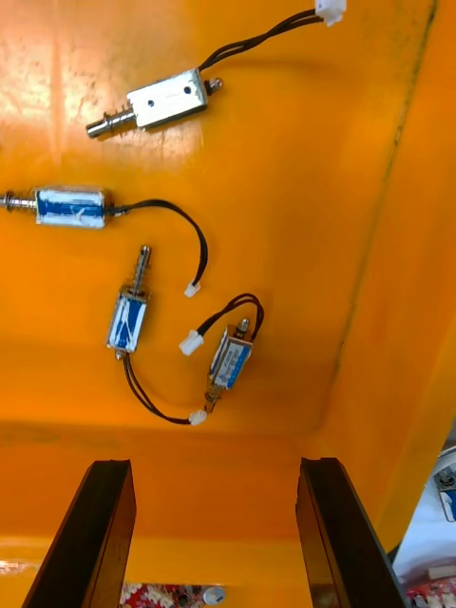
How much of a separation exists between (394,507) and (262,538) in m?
0.061

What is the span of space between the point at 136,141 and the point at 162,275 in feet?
0.206

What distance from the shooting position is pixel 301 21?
0.471 feet

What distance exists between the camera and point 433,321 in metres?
0.141

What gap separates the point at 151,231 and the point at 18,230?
62 millimetres

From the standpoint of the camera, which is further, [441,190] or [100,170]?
[100,170]

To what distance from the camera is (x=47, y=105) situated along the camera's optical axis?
15.6cm

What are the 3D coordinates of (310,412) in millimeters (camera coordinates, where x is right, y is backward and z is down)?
(55, -224, 71)

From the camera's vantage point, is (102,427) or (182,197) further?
(102,427)

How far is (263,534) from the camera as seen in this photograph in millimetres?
173

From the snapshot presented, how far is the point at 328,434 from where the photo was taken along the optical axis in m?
0.220

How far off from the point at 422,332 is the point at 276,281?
7.1cm

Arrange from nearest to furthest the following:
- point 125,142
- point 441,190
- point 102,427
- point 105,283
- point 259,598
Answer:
point 441,190, point 125,142, point 105,283, point 102,427, point 259,598

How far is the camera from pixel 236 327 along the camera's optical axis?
191mm

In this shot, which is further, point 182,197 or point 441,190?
point 182,197

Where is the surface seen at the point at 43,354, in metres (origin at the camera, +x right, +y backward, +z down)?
(-0.094, -0.200, 0.032)

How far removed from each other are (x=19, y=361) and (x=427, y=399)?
0.645 ft

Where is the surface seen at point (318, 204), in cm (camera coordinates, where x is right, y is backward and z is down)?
(4.8, -17.9, -4.3)

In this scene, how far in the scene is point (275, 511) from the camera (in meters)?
0.184

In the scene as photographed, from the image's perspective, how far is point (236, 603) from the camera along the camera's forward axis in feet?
0.941

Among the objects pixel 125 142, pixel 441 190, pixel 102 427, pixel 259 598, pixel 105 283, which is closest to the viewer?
pixel 441 190

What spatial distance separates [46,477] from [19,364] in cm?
6.0

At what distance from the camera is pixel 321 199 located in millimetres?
178
